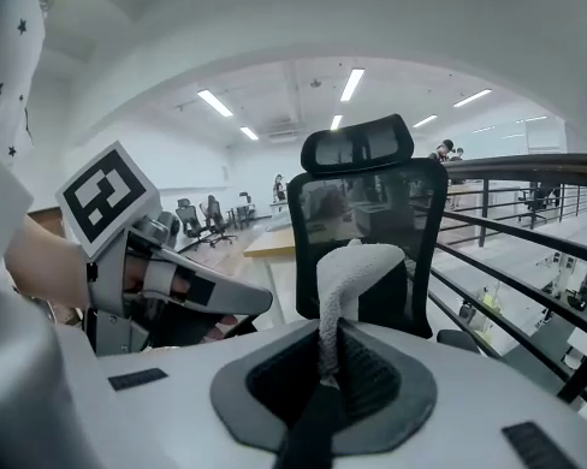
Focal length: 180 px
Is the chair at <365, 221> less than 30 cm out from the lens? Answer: no
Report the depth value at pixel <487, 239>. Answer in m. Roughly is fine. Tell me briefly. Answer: The camera is separated from pixel <487, 239> by 1.47 m.
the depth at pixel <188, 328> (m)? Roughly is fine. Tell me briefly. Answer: The camera sees pixel <188, 328> at a depth of 0.14 m.
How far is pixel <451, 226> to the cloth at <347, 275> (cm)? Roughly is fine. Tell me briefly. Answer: Pixel <451, 226> and the cloth at <347, 275> are 203 cm apart.
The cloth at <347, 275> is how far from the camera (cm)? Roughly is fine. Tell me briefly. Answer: The camera is separated from the cloth at <347, 275> by 11 cm.
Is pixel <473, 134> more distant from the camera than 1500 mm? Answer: yes
